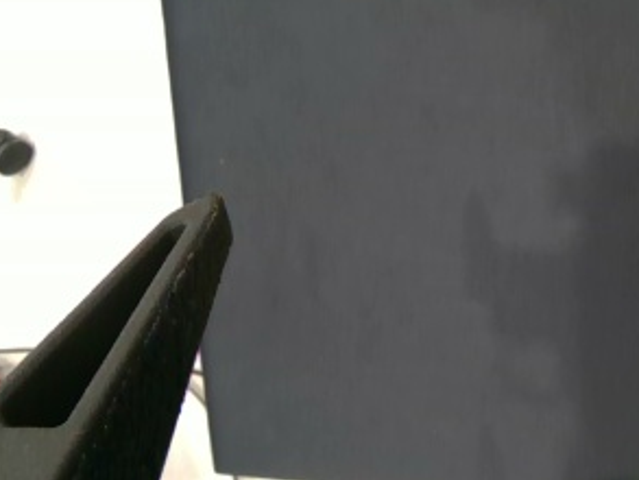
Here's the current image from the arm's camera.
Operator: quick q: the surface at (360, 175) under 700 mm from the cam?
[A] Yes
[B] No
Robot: A
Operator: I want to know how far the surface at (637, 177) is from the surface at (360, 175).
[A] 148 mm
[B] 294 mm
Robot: A
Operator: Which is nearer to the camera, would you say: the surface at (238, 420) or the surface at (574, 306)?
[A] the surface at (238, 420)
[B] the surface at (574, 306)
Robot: B
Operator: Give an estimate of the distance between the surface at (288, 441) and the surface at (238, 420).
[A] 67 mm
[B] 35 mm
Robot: B
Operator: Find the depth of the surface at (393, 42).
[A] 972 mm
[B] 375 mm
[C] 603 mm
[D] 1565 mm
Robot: B
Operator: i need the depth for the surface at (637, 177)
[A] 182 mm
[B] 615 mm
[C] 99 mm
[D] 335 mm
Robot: D
